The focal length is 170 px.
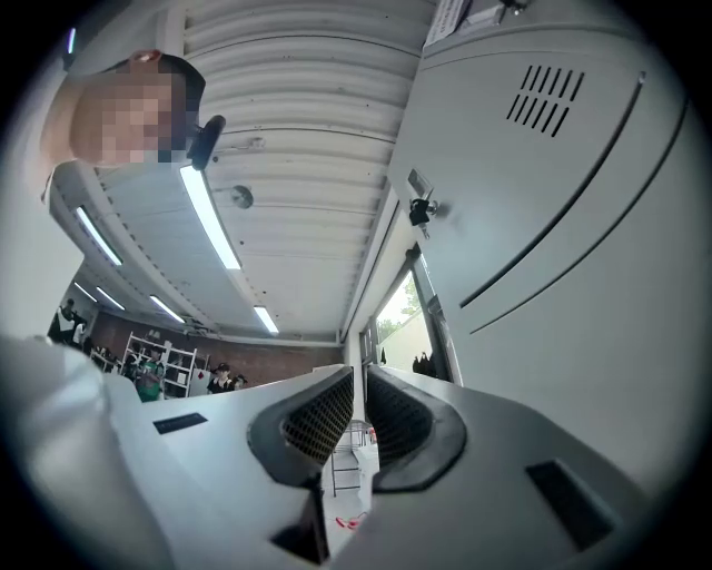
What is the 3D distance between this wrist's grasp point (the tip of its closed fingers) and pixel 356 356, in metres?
3.730

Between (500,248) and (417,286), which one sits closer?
(500,248)

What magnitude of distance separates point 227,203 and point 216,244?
45.0 cm

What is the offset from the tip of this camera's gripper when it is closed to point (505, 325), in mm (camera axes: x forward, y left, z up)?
(5, -132, 19)

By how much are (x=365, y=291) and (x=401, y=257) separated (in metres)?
0.819

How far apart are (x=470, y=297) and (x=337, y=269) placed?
2.301m

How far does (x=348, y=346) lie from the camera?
11.999 ft

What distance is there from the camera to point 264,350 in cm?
405.5

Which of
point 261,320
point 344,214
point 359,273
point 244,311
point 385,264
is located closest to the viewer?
point 344,214

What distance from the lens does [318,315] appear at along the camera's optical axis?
362.4 cm

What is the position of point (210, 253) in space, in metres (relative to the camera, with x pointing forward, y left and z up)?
(1.929, 2.072, 0.445)

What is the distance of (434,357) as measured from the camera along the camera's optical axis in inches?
44.46

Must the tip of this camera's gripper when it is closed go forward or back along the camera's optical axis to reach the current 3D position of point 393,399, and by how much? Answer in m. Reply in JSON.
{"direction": "back", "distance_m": 0.027}

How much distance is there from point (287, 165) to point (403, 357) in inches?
89.08

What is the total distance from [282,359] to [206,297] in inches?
93.94

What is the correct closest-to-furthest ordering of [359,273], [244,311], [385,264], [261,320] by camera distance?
[385,264] → [359,273] → [261,320] → [244,311]

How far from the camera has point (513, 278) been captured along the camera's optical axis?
0.107 m

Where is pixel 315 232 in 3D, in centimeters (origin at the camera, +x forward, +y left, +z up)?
(184.0, 47.0, 59.8)

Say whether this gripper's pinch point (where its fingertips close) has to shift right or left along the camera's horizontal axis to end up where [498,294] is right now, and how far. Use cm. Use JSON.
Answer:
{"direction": "right", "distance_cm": 13.1}

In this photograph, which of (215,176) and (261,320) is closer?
(215,176)

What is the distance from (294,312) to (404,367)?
255.8 cm

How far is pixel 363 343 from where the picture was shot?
3665mm

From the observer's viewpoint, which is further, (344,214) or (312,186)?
(344,214)

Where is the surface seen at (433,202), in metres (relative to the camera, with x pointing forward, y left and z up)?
(0.217, -0.111, 0.120)

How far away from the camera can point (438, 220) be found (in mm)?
210

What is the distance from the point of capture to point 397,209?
1405 mm

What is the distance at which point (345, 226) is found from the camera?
1.811 metres
